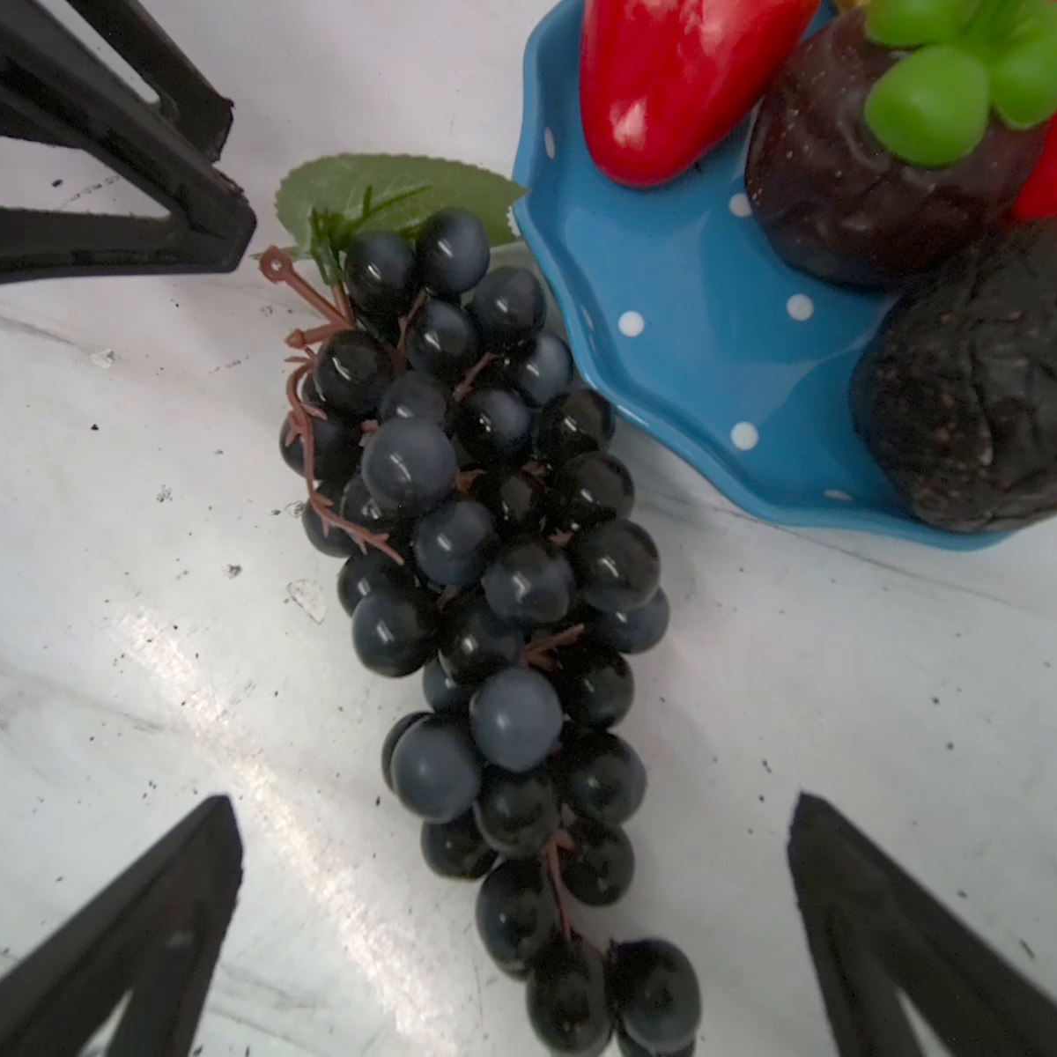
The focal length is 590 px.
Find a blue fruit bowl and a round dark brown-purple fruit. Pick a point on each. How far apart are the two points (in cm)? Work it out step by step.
Blue fruit bowl: at (717, 343), depth ≈ 16.8 cm
Round dark brown-purple fruit: at (1034, 376), depth ≈ 11.1 cm
Difference across the image ≈ 4.5 cm
Depth difference = 16.8 - 11.1 = 5.7 cm
Straight-line distance = sqrt(difference across the image^2 + depth difference^2) = sqrt(4.5^2 + 5.7^2) = 7.3 cm
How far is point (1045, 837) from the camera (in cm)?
15.4
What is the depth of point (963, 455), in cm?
11.9
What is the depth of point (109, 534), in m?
0.169
